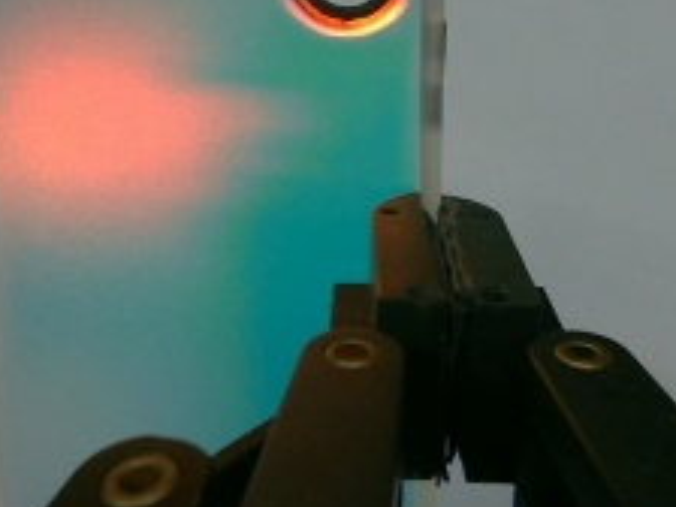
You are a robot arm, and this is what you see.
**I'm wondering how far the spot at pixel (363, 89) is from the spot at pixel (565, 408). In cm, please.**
8.0

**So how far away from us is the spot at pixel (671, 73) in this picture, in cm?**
28.0

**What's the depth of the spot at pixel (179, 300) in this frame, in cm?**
14.5

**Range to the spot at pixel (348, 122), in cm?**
13.0

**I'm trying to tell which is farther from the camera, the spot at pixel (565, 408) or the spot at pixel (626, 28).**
spot at pixel (626, 28)

